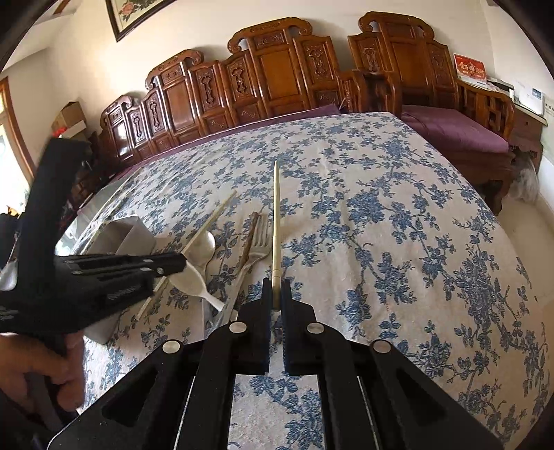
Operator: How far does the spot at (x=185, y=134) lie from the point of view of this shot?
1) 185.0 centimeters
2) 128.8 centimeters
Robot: 2
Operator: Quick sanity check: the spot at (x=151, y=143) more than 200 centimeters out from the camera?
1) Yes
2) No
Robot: 2
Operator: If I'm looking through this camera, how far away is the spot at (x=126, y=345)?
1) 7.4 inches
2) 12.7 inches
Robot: 1
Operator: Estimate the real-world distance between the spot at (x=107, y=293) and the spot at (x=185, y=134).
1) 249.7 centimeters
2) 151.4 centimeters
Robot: 2
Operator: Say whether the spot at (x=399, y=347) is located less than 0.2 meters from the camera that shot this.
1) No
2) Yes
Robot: 2
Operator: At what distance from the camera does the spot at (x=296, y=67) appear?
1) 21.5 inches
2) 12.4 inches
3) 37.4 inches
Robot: 3
